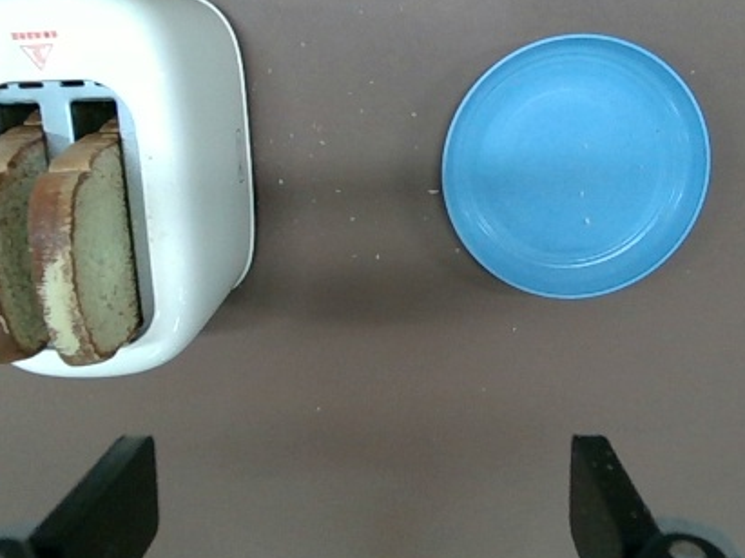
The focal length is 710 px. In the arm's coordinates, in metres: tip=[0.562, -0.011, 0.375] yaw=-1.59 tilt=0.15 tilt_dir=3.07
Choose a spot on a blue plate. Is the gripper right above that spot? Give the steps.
Blue plate: pixel (579, 142)
Where the gripper would land: (400, 150)
Gap right in the image ≈ 0.136 m
Gap up in the image ≈ 0.006 m
Image right, in the arm's axes = (cos(yaw), sin(yaw)) = (cos(-1.59), sin(-1.59)) = (-0.019, -1.000)
Image up, in the arm's axes = (-sin(yaw), cos(yaw)) = (1.000, -0.019)
Move = gap right × image right + gap up × image up = 0.136 × (-0.019, -1.000) + 0.006 × (1.000, -0.019) = (0.003, -0.136) m
New position = tip + move = (0.562, -0.011) + (0.003, -0.136) = (0.565, -0.147) m
Distance to move = √(0.003² + (-0.136)²) = 0.136 m
Lined up (within 0.02 m)? 0.136 ≥ 0.02, so no
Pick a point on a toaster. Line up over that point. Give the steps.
Toaster: pixel (127, 49)
Where the gripper would land: (400, 150)
Gap right in the image ≈ -0.136 m
Gap up in the image ≈ 0.085 m
Image right, in the arm's axes = (cos(yaw), sin(yaw)) = (cos(-1.59), sin(-1.59)) = (-0.019, -1.000)
Image up, in the arm's axes = (-sin(yaw), cos(yaw)) = (1.000, -0.019)
Move = gap right × image right + gap up × image up = -0.136 × (-0.019, -1.000) + 0.085 × (1.000, -0.019) = (0.088, 0.134) m
New position = tip + move = (0.562, -0.011) + (0.088, 0.134) = (0.650, 0.123) m
Distance to move = √(0.088² + 0.134²) = 0.160 m
Lined up before the move (within 0.02 m)? 0.160 ≥ 0.02, so no
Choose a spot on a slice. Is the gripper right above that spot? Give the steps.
Slice: pixel (80, 221)
Where the gripper would land: (400, 150)
Gap right in the image ≈ -0.144 m
Gap up in the image ≈ 0.009 m (measured in the arm's xy plane; from this camera angle, the point appears below the landing spot)
Image right, in the arm's axes = (cos(yaw), sin(yaw)) = (cos(-1.59), sin(-1.59)) = (-0.019, -1.000)
Image up, in the arm's axes = (-sin(yaw), cos(yaw)) = (1.000, -0.019)
Move = gap right × image right + gap up × image up = -0.144 × (-0.019, -1.000) + 0.009 × (1.000, -0.019) = (0.012, 0.144) m
New position = tip + move = (0.562, -0.011) + (0.012, 0.144) = (0.574, 0.133) m
Distance to move = √(0.012² + 0.144²) = 0.144 m
Lined up (within 0.02 m)? 0.144 ≥ 0.02, so no
